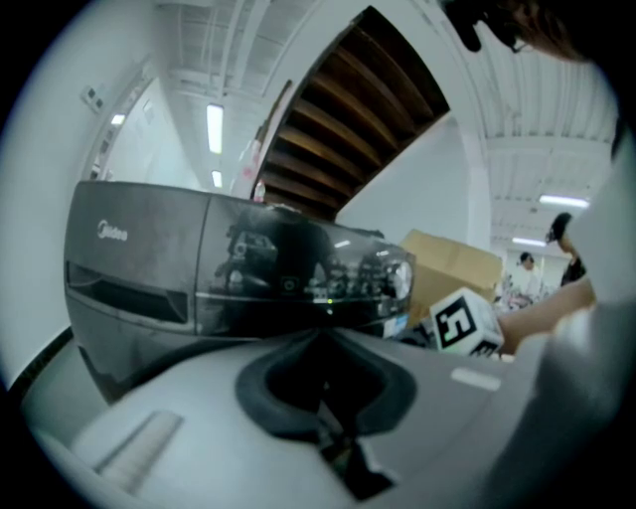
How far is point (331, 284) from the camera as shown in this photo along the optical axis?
173mm

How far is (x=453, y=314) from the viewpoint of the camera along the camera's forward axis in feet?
0.449

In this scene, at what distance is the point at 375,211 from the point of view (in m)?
1.735

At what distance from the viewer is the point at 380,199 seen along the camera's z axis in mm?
1678

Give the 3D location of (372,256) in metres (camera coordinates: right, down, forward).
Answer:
(0.076, 0.003, 0.208)

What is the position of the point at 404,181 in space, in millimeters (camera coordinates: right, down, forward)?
(948, -812, 1418)

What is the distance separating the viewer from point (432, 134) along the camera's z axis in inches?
43.79

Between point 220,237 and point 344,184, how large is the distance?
1953mm

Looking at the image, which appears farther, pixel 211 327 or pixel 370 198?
pixel 370 198

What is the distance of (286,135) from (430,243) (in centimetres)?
140.4

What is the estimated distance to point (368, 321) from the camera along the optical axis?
21.4cm

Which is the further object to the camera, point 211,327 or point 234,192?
point 234,192

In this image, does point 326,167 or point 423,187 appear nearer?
point 423,187

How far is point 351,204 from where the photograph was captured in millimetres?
2055

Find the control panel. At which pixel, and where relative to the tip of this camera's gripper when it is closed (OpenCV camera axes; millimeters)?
(297, 278), offset (-30, -29, 43)

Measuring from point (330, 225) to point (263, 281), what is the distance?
9.5 centimetres

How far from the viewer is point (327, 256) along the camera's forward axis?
0.169 m

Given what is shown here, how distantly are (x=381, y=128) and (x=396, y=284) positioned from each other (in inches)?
65.22
